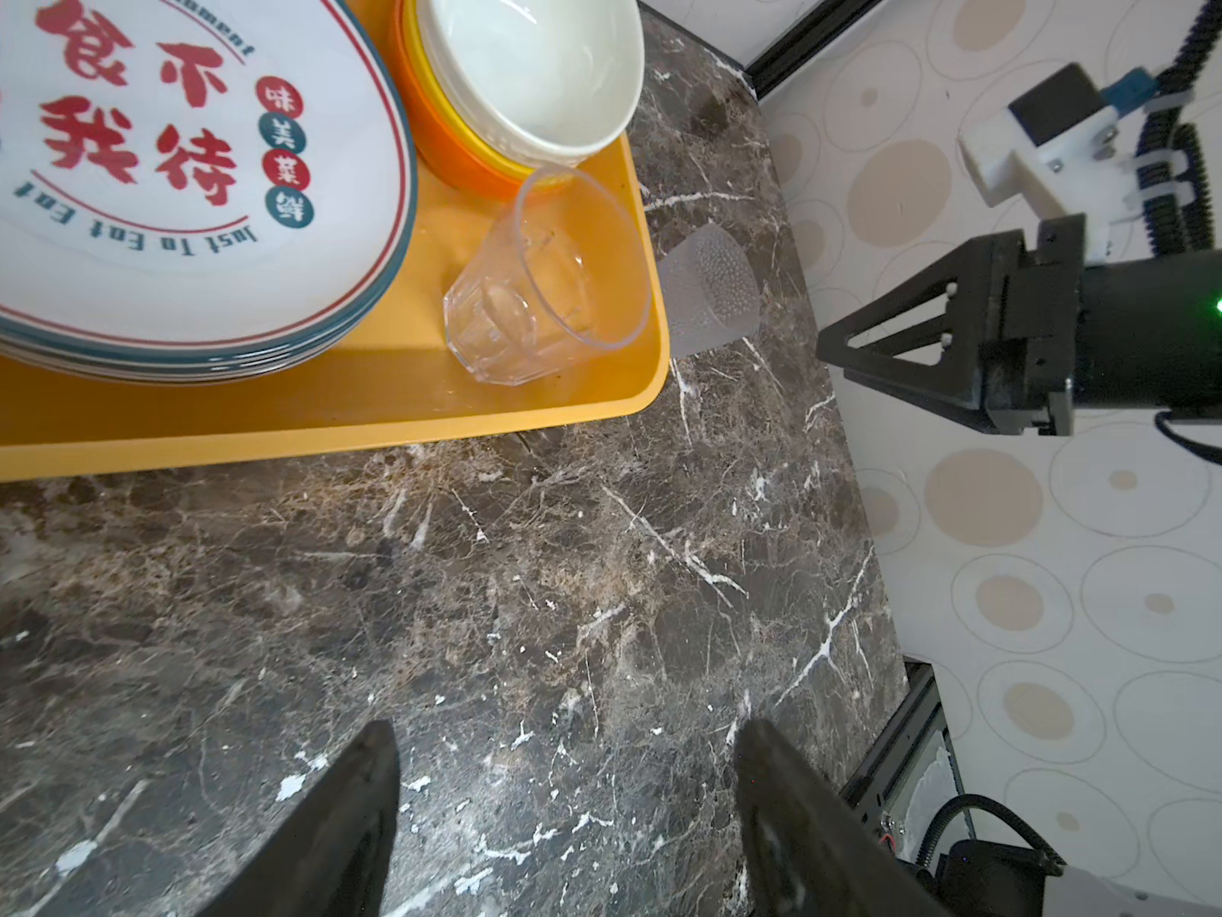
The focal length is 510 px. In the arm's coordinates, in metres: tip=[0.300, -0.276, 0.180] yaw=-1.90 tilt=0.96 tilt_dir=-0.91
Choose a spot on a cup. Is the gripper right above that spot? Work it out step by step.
Cup: pixel (520, 297)
Going straight down, the gripper lands at: (317, 681)
Error right in the image ≈ 0.042 m
Error up in the image ≈ 0.147 m
Image right, in the arm's axes = (cos(yaw), sin(yaw)) = (cos(-1.90), sin(-1.90)) = (-0.323, -0.946)
Image up, in the arm's axes = (-sin(yaw), cos(yaw)) = (0.946, -0.323)
Move = error right × image right + error up × image up = 0.042 × (-0.323, -0.946) + 0.147 × (0.946, -0.323) = (0.125, -0.087) m
Target = tip + move = (0.300, -0.276) + (0.125, -0.087) = (0.425, -0.363) m
Distance to move = √(0.125² + (-0.087)²) = 0.152 m
Lined up (within 0.02 m)? 0.152 ≥ 0.02, so no
